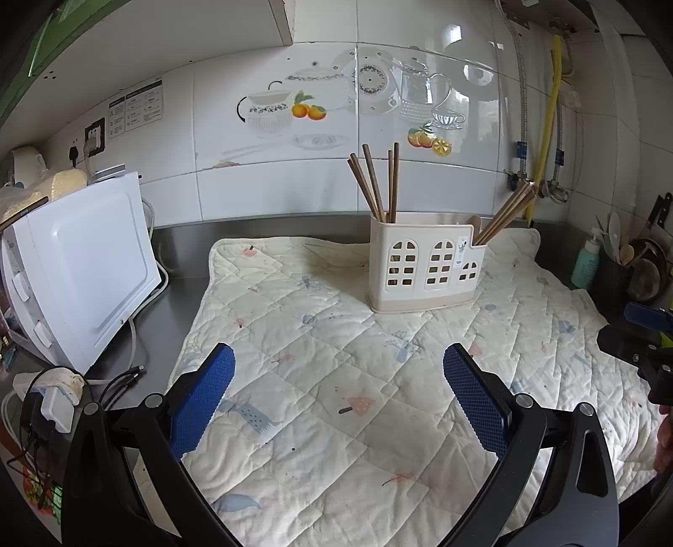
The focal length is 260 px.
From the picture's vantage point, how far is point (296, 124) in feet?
1.403

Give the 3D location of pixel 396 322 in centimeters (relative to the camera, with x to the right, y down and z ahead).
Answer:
(8.4, 7.5, 37.1)

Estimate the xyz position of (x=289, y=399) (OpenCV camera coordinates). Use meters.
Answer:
(-0.054, 0.137, 0.252)

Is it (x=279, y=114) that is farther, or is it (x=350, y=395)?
(x=279, y=114)

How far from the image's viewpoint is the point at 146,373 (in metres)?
0.268

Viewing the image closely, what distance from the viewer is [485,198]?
520mm

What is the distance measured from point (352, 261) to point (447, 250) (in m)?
0.204

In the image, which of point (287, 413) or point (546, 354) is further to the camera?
point (546, 354)

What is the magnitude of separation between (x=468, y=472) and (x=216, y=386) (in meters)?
0.229

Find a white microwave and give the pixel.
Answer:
(84, 269)

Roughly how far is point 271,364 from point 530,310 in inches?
17.48

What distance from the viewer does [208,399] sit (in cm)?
8.0

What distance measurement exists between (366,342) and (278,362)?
4.68 inches

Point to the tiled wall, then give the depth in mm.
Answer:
(294, 177), 476 mm

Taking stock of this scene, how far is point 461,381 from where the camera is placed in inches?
3.59

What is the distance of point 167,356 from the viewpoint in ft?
1.000

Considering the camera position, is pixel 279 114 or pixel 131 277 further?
pixel 279 114

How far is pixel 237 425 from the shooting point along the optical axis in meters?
0.214

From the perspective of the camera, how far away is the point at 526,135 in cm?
41.1
